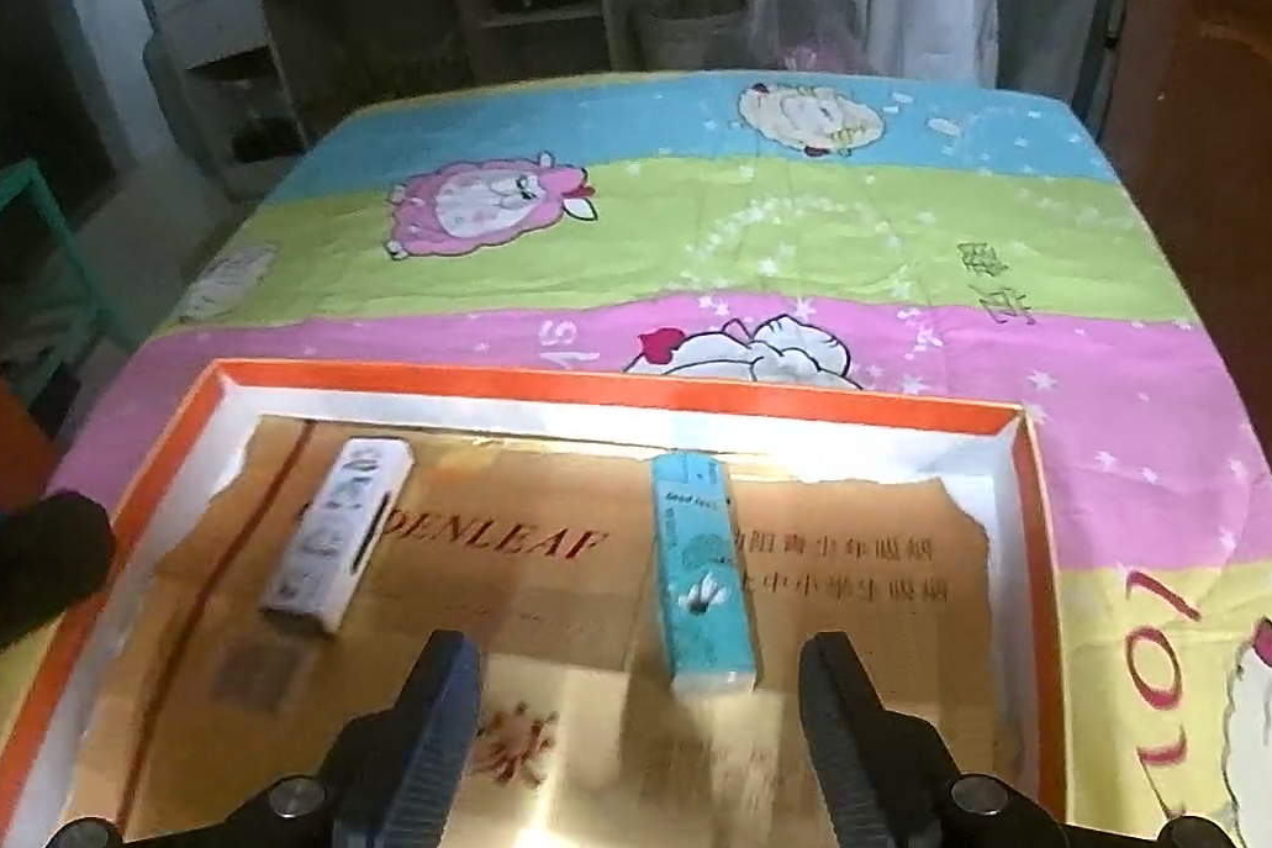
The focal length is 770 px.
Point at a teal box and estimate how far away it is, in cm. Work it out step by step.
Position in the image: (703, 605)
Edge pixels: (658, 579), (738, 566)
Size in pixels = sqrt((738 - 658)^2 + (579 - 566)^2) = 81 px
Real size: about 2.3 cm
Depth = focal length * real size / size in pixels = 770 * 2.3 / 81 = 21.9 cm
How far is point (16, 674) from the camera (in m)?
0.217
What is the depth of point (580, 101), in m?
0.471
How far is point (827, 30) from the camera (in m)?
1.147
